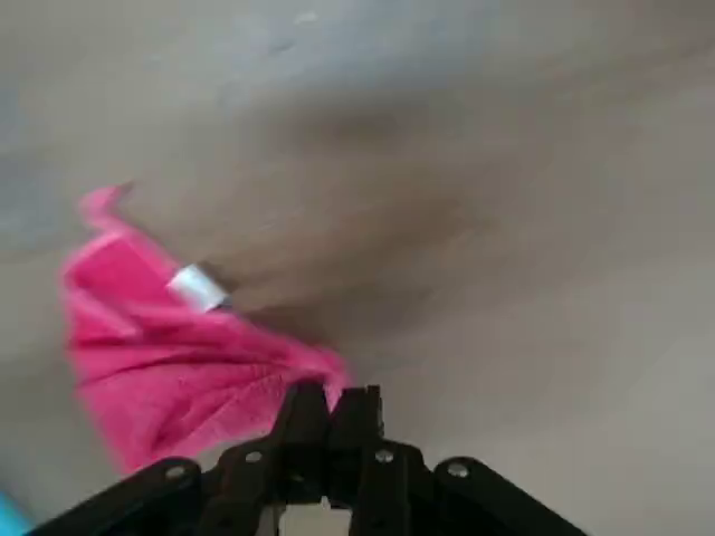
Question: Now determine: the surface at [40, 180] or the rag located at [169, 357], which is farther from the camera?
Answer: The rag located at [169, 357]

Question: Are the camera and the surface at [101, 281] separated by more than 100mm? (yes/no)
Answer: Yes

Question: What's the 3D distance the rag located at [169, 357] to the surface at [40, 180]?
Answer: 119mm

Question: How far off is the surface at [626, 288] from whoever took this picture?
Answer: 267mm

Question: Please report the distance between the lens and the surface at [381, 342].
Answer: 273mm

